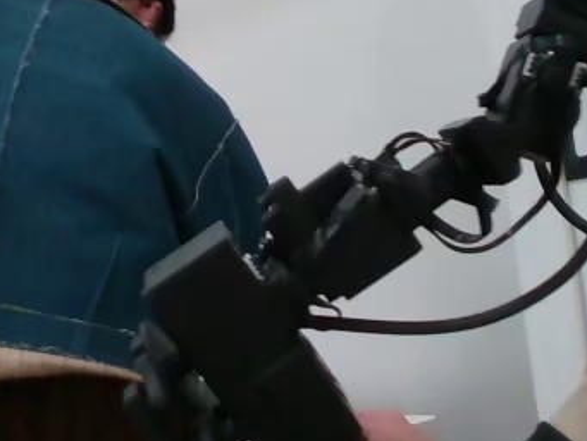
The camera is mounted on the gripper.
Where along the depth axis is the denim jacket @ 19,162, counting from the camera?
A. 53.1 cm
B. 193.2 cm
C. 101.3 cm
C
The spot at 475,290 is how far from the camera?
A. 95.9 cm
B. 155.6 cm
B
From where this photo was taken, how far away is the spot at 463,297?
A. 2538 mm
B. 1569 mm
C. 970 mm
B
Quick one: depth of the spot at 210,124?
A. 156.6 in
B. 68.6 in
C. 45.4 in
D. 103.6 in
C
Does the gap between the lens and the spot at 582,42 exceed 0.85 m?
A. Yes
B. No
B
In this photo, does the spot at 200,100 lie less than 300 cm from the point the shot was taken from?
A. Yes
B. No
A
